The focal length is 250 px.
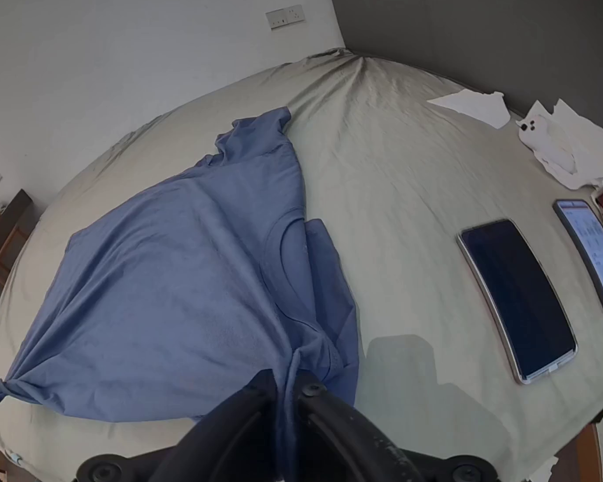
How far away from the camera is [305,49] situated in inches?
41.35

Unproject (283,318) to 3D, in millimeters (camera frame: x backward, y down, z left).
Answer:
(-194, 62, 14)

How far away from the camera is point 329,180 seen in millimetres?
325

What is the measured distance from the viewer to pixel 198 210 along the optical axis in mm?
323

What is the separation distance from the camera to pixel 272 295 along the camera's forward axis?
0.697ft

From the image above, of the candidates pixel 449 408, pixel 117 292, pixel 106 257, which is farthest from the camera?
pixel 106 257

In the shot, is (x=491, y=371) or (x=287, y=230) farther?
(x=287, y=230)

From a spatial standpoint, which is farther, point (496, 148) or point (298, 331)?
point (496, 148)

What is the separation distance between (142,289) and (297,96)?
0.592m

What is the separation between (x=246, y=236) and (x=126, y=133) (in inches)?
54.55

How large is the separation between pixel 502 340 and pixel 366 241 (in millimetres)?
160

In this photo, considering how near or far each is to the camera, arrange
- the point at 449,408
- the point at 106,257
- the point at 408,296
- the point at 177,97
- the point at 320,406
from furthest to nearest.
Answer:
the point at 177,97, the point at 106,257, the point at 408,296, the point at 449,408, the point at 320,406

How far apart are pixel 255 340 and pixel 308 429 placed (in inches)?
5.09

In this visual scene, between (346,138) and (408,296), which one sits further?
(346,138)

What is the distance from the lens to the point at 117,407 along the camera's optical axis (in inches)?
6.59

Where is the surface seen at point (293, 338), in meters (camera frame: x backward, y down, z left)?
(-0.179, 0.074, 0.006)

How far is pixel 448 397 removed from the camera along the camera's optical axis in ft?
0.453

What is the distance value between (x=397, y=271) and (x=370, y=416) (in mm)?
128

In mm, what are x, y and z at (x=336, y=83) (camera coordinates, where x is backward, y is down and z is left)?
(-608, -442, -100)

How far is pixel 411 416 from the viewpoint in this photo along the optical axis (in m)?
0.138

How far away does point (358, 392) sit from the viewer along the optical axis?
0.159 metres

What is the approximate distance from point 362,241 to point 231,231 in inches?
5.68

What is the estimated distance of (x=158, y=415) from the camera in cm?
16.1
